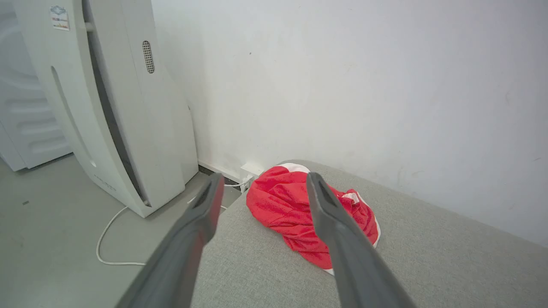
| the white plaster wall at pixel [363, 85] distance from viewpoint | 53.9 cm. |
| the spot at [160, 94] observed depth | 66.1 cm. |
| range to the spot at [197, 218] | 7.7 cm. |
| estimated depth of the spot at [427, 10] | 41.6 cm. |
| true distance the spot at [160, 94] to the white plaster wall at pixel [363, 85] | 60.4 cm. |
